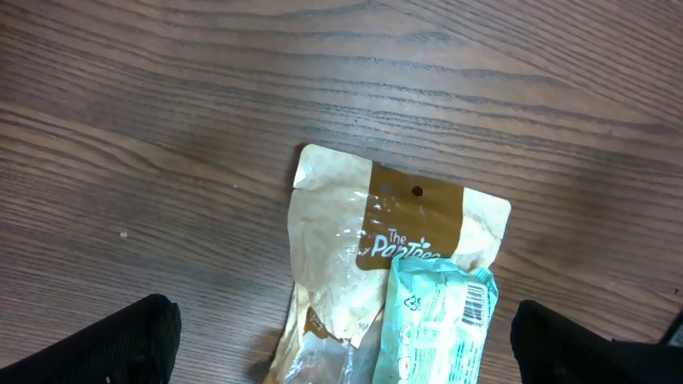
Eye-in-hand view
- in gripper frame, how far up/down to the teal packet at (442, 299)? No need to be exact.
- Down: 3 inches.
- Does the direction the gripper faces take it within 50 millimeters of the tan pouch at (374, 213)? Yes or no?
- Yes.
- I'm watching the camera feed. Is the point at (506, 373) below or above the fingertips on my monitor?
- In the image, the point at (506, 373) is below the fingertips.
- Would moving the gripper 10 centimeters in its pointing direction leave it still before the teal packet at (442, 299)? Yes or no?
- No.
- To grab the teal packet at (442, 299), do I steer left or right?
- Right.
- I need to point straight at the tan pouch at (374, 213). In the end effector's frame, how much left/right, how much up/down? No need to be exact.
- Right: 1 inch; down: 1 inch.
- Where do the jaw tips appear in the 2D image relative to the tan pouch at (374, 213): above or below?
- In the 2D image, the jaw tips are below the tan pouch at (374, 213).
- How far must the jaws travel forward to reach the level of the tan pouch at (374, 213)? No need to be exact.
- 4 inches.
